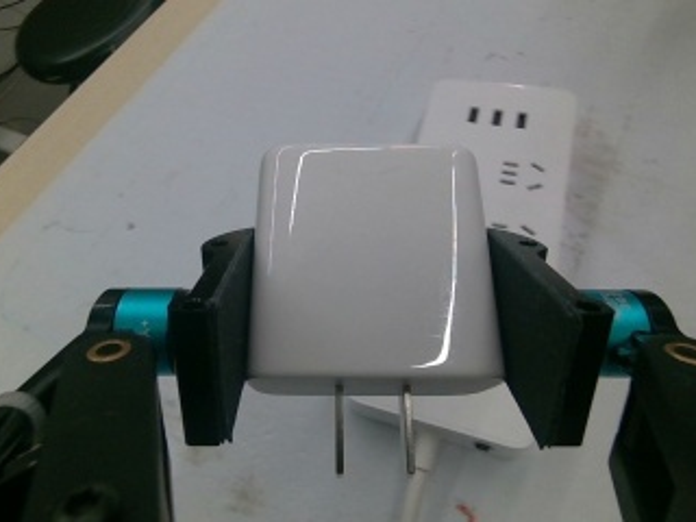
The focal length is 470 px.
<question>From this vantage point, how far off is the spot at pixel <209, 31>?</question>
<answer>approximately 41.9 centimetres</answer>
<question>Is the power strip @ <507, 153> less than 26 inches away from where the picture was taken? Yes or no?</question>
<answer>yes</answer>
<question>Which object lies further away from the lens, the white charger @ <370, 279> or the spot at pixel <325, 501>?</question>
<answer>the spot at pixel <325, 501></answer>
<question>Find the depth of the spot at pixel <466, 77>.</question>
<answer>approximately 34.9 centimetres</answer>
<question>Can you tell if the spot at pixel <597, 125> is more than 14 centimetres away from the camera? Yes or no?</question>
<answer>yes</answer>
